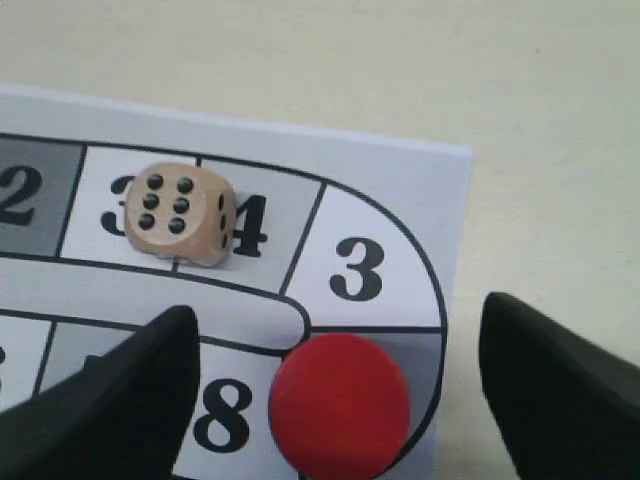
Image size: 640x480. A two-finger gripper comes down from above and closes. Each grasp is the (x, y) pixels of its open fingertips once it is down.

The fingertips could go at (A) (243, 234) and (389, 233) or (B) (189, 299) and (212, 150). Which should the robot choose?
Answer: B

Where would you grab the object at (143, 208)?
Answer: [[122, 215], [263, 228]]

